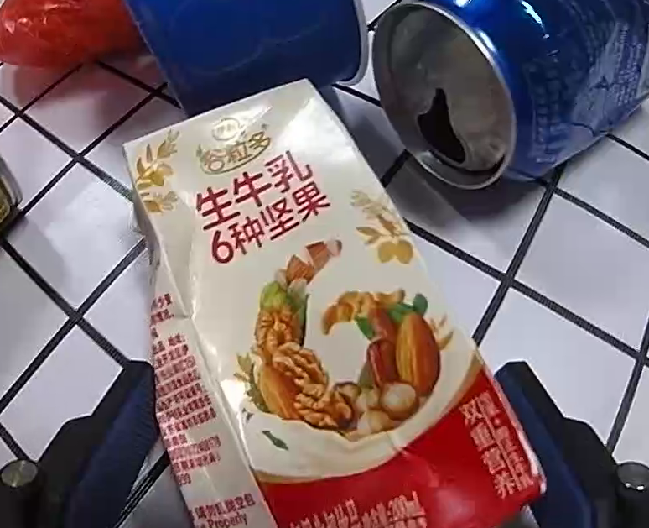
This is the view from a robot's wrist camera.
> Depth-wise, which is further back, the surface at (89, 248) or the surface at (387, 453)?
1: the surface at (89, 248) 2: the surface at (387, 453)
1
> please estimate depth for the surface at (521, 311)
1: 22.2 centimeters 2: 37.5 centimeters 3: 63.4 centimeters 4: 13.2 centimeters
4
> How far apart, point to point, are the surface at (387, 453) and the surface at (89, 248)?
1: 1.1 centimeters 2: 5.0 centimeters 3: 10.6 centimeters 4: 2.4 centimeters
3
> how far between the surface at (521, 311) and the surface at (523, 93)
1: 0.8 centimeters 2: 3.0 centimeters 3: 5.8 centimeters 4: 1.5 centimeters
3
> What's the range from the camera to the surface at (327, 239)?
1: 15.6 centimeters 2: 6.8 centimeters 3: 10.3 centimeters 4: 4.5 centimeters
3
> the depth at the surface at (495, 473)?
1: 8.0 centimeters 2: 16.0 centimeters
1
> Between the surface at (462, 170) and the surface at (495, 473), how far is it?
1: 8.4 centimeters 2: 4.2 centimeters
1
